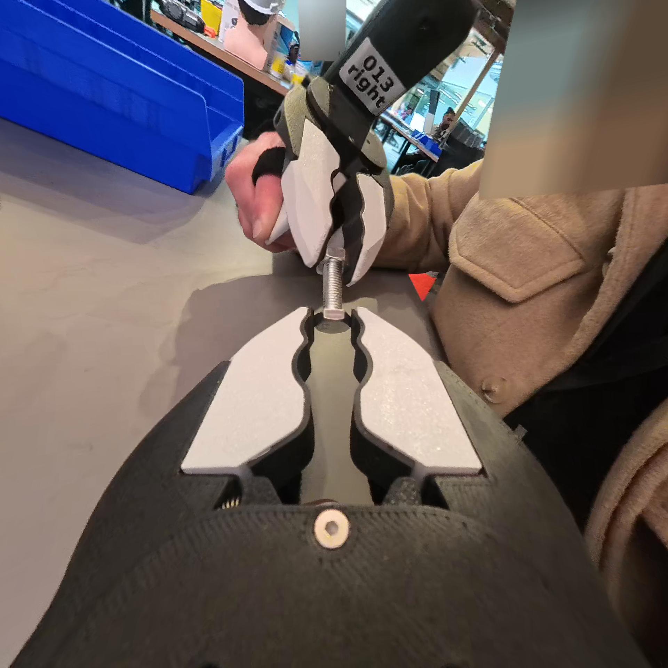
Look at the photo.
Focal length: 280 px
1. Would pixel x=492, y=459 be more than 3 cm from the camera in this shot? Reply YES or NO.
YES
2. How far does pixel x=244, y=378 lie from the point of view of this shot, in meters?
0.086 m
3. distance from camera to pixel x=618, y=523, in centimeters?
16.2 cm
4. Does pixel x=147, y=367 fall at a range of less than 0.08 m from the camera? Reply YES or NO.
NO
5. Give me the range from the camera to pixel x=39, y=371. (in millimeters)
150 mm
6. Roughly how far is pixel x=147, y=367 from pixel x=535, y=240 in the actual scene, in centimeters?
30.0 cm
